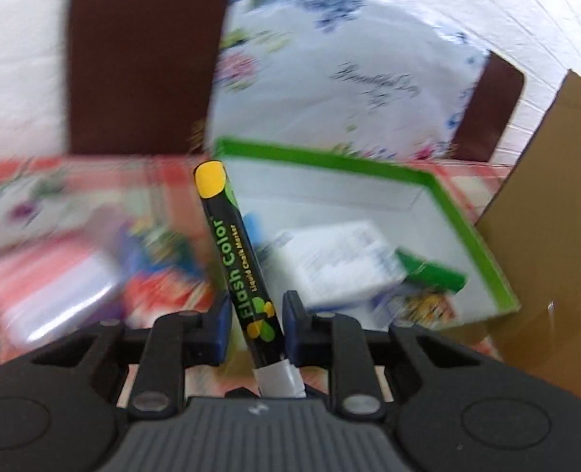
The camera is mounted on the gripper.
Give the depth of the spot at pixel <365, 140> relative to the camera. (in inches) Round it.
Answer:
21
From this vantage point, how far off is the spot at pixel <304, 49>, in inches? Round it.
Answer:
15
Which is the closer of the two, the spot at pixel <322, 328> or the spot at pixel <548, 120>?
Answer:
spot at pixel <322, 328>
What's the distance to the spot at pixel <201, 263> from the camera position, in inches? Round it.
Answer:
12
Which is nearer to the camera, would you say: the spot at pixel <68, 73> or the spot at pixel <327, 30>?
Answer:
spot at pixel <68, 73>
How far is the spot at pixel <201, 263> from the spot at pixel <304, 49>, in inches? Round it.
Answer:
11
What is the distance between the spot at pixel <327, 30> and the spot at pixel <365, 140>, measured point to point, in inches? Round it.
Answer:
8
